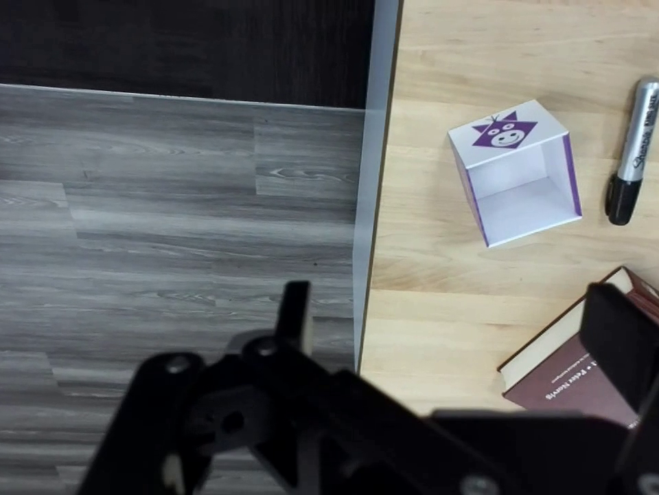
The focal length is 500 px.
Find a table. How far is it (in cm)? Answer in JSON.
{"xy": [421, 336], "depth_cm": 60.0}
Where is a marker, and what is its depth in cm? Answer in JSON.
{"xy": [635, 151], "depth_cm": 45.4}
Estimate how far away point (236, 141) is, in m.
1.398
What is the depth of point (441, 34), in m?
0.416
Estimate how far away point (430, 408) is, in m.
0.672
